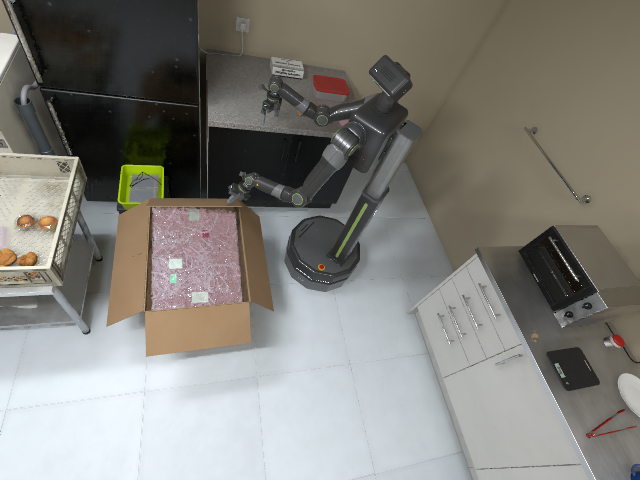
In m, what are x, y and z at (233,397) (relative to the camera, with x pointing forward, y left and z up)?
(1.954, 0.491, -0.895)

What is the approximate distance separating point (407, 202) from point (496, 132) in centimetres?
99.3

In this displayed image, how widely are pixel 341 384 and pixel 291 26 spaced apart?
7.687ft

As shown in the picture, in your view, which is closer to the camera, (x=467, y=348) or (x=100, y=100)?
(x=100, y=100)

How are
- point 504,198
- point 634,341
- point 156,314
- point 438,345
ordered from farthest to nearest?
point 504,198 → point 438,345 → point 634,341 → point 156,314

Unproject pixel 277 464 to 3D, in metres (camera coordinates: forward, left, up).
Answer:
(1.830, 0.226, -1.195)

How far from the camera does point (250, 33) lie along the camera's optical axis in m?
2.264

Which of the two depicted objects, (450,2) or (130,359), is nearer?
(130,359)

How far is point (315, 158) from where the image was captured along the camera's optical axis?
233.5 cm

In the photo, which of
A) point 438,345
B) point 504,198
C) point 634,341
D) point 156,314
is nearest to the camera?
point 156,314

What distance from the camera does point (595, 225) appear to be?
5.890 feet

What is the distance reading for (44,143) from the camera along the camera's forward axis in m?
1.834

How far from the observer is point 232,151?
84.75 inches

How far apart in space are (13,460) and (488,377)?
7.653 feet

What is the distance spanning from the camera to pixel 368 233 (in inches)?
115.05

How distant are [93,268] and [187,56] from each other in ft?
4.601

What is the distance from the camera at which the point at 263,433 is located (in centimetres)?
189.3

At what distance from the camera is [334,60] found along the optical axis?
2.527 meters

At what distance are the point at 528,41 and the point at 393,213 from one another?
1.545m

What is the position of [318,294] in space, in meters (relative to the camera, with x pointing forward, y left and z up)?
(2.467, 0.011, -0.391)

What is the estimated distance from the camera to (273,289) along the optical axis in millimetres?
2395

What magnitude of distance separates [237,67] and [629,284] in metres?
2.479

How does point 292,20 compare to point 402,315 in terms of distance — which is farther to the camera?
point 402,315
